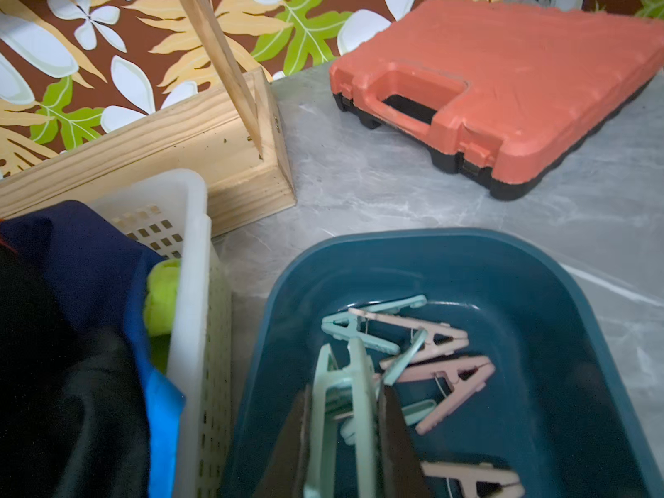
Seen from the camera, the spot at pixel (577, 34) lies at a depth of 9.9 inches.
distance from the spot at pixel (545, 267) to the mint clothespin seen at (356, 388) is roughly 4.6 inches
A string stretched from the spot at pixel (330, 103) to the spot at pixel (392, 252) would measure 12.0 inches.
